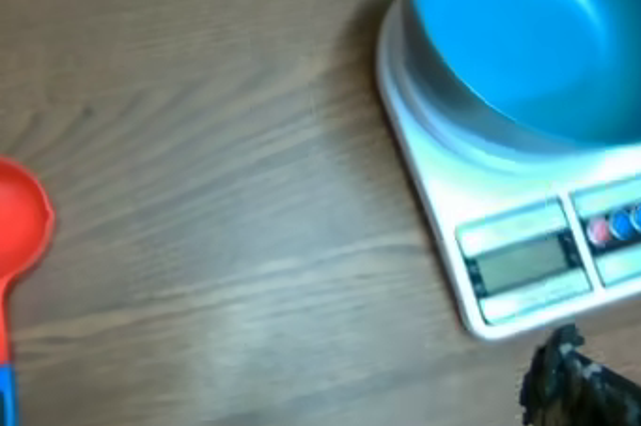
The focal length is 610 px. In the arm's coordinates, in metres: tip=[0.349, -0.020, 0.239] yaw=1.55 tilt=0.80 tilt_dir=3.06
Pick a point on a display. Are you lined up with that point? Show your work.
Display: at (527, 261)
Going straight down, the gripper lands at: (213, 375)
Error right in the image ≈ 0.171 m
Error up in the image ≈ 0.061 m
Image right, in the arm's axes = (cos(yaw), sin(yaw)) = (cos(1.55), sin(1.55)) = (0.021, 1.000)
Image up, in the arm's axes = (-sin(yaw), cos(yaw)) = (-1.000, 0.021)
Move = error right × image right + error up × image up = 0.171 × (0.021, 1.000) + 0.061 × (-1.000, 0.021) = (-0.057, 0.172) m
New position = tip + move = (0.349, -0.020) + (-0.057, 0.172) = (0.292, 0.152) m
Distance to move = √((-0.057)² + 0.172²) = 0.181 m
Lined up (within 0.02 m)? 0.181 ≥ 0.02, so no
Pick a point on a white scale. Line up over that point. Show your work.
White scale: at (568, 231)
Going straight down, the gripper lands at: (213, 375)
Error right in the image ≈ 0.196 m
Error up in the image ≈ 0.078 m
Image right, in the arm's axes = (cos(yaw), sin(yaw)) = (cos(1.55), sin(1.55)) = (0.021, 1.000)
Image up, in the arm's axes = (-sin(yaw), cos(yaw)) = (-1.000, 0.021)
Move = error right × image right + error up × image up = 0.196 × (0.021, 1.000) + 0.078 × (-1.000, 0.021) = (-0.074, 0.198) m
New position = tip + move = (0.349, -0.020) + (-0.074, 0.198) = (0.275, 0.178) m
Distance to move = √((-0.074)² + 0.198²) = 0.211 m
Lined up to begin with (within 0.02 m)? 0.211 ≥ 0.02, so no
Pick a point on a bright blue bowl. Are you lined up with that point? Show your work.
Bright blue bowl: at (579, 10)
Going straight down, the gripper lands at: (213, 375)
Error right in the image ≈ 0.212 m
Error up in the image ≈ 0.208 m
Image right, in the arm's axes = (cos(yaw), sin(yaw)) = (cos(1.55), sin(1.55)) = (0.021, 1.000)
Image up, in the arm's axes = (-sin(yaw), cos(yaw)) = (-1.000, 0.021)
Move = error right × image right + error up × image up = 0.212 × (0.021, 1.000) + 0.208 × (-1.000, 0.021) = (-0.204, 0.216) m
New position = tip + move = (0.349, -0.020) + (-0.204, 0.216) = (0.145, 0.196) m
Distance to move = √((-0.204)² + 0.216²) = 0.297 m
Lined up (within 0.02 m)? 0.297 ≥ 0.02, so no
